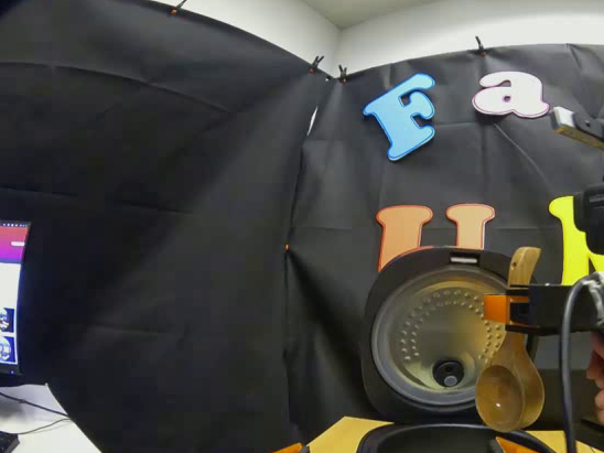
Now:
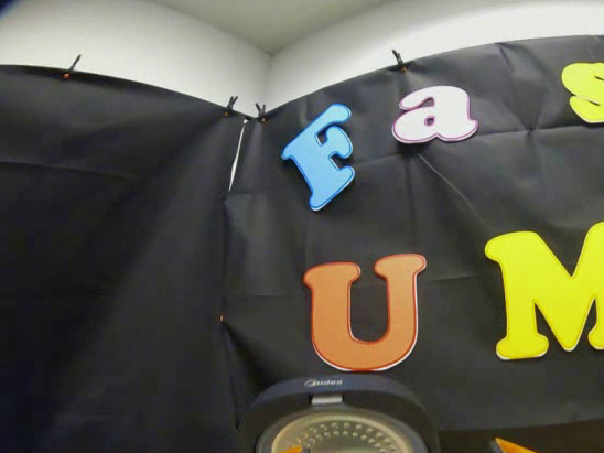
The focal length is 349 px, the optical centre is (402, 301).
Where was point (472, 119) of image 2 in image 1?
[544, 102]
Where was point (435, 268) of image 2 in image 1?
[503, 218]
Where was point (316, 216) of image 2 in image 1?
[393, 165]
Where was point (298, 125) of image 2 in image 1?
[381, 87]
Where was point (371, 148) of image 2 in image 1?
[451, 114]
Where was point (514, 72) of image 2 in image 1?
[582, 69]
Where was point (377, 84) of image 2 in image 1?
[459, 62]
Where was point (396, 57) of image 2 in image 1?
[477, 43]
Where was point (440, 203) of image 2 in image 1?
[512, 166]
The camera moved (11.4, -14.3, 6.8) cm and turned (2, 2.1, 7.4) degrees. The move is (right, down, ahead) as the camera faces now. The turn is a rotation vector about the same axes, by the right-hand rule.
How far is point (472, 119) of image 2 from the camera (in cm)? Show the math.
Match in image 1: (544, 102)
Lens distortion: too large to triangulate
Depth ≈ 71.7 cm
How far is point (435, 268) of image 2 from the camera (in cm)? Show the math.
Match in image 1: (503, 218)
Lens distortion: too large to triangulate
Depth ≈ 74.4 cm
